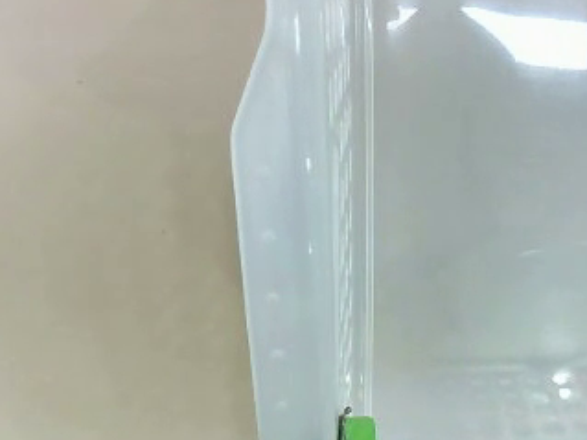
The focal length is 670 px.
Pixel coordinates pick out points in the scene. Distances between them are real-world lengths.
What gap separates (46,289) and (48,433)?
0.069 m

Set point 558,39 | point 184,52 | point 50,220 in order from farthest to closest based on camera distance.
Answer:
point 50,220 → point 184,52 → point 558,39

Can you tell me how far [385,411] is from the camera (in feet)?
0.715

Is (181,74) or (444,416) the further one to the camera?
(444,416)

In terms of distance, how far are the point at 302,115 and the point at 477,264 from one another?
0.387ft

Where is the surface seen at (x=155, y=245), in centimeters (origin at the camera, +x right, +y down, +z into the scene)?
(-4.4, 0.8, 21.0)

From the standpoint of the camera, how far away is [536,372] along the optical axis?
207mm

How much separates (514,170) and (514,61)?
0.031m

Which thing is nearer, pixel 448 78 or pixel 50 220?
pixel 448 78

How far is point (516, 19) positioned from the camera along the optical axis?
16.4cm

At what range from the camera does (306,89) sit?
0.093 metres

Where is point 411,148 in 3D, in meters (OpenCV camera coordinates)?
(0.032, -0.020, 0.182)

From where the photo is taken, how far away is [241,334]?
0.216 m

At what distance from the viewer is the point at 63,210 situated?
0.692ft

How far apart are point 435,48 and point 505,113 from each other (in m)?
0.026

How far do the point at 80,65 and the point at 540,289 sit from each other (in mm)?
156

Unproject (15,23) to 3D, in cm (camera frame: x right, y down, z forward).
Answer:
(-8.6, -6.2, 19.0)

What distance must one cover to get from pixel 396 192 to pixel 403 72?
0.034 m

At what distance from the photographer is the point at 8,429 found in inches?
10.00

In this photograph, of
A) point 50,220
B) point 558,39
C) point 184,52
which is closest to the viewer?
point 558,39

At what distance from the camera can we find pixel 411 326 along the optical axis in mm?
206

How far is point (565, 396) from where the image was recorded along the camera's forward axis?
8.23 inches
